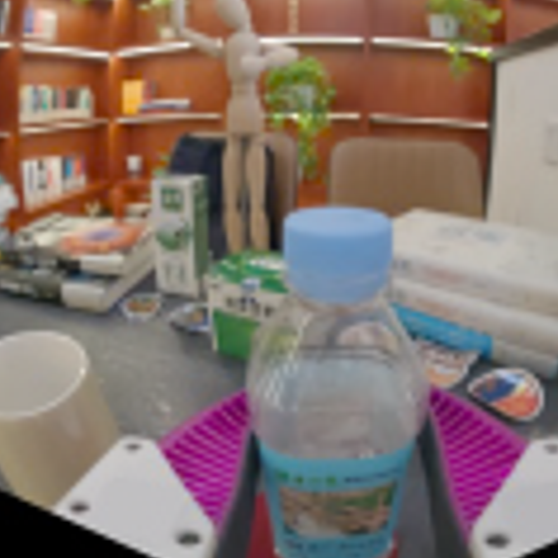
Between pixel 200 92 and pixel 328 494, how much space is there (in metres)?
2.517

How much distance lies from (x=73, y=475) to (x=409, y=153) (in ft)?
3.211

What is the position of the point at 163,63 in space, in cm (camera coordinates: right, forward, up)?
(-76.8, 225.4, 129.5)

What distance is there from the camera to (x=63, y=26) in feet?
6.010

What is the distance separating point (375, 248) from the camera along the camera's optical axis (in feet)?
0.308

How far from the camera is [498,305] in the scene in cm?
31.4

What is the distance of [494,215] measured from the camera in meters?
1.148

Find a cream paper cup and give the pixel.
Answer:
(30,413)

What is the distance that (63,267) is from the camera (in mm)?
454

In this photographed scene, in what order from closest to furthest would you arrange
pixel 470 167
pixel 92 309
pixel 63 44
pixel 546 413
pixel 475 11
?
pixel 546 413
pixel 92 309
pixel 470 167
pixel 475 11
pixel 63 44

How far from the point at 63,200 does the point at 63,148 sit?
1.097ft

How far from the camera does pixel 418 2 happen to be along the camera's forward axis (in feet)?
5.940

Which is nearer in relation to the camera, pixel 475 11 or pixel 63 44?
pixel 475 11

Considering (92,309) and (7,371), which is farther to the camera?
(92,309)

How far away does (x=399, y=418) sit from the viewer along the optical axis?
0.099 meters

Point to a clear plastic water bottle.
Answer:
(338, 413)

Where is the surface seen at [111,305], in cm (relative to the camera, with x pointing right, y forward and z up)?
(-18.7, 43.3, -3.3)

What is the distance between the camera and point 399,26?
1.891 metres

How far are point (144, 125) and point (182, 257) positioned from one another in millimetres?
2314
